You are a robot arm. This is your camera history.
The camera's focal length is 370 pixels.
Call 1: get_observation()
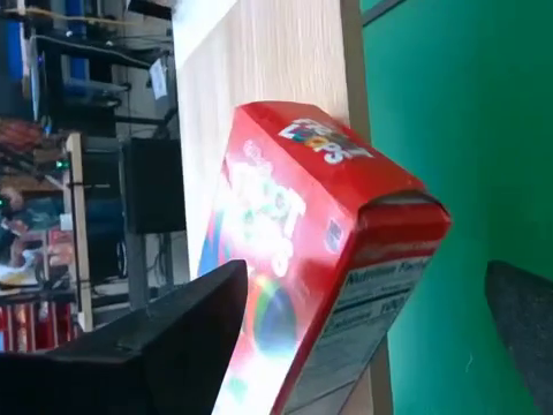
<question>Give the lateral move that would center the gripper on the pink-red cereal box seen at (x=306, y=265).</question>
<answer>1.8 centimetres left</answer>
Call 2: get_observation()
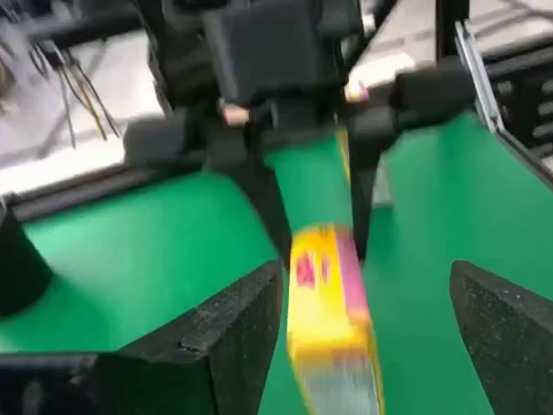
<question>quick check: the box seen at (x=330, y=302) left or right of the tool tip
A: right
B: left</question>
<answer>B: left</answer>
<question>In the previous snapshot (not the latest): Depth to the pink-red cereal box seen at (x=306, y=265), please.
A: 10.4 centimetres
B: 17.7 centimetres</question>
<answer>A: 10.4 centimetres</answer>
